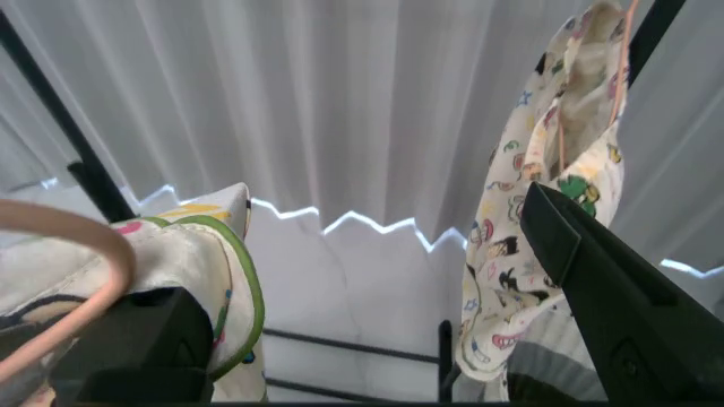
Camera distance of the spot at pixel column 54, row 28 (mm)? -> About 1048 millimetres.
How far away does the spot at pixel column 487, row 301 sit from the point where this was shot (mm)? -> 537 millimetres.
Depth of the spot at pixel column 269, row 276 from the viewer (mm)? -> Looks like 1341 millimetres.
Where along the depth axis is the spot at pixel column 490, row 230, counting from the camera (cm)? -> About 57.7 centimetres.
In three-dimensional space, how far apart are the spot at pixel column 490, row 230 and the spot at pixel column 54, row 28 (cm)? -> Approximately 129.7 centimetres.
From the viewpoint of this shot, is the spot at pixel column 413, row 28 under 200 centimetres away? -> Yes
